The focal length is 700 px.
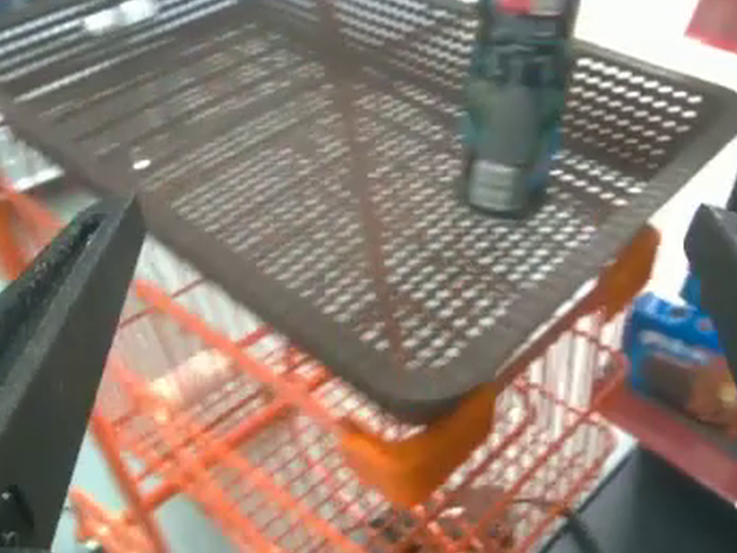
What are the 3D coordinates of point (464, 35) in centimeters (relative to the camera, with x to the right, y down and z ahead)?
(8.1, -20.6, 59.5)

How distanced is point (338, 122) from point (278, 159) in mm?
69

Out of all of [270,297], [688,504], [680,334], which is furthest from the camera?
[688,504]

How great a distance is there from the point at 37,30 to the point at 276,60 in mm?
213

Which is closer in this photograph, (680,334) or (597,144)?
(597,144)

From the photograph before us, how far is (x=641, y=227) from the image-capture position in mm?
391

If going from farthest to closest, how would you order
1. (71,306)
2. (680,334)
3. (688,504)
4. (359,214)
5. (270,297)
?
(688,504)
(680,334)
(359,214)
(270,297)
(71,306)

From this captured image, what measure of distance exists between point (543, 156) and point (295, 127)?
228 millimetres

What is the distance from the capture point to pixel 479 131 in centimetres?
45.1

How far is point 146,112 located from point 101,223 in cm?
54.1

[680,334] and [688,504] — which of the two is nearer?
[680,334]

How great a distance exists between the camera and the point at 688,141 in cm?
51.1

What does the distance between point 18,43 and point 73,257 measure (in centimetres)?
59.2

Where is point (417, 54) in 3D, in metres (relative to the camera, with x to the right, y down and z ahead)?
(0.044, -0.201, 0.630)

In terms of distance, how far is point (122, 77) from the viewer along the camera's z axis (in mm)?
651

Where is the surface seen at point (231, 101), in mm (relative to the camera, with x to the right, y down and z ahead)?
(-123, -157, 624)

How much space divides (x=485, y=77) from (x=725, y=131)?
16.5cm

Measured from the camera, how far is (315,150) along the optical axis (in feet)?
1.883

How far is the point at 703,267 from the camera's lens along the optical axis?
12.6cm

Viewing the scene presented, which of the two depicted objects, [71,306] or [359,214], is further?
[359,214]

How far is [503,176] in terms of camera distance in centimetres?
46.6

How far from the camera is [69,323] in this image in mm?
95

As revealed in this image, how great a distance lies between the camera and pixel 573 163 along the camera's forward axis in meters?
0.556
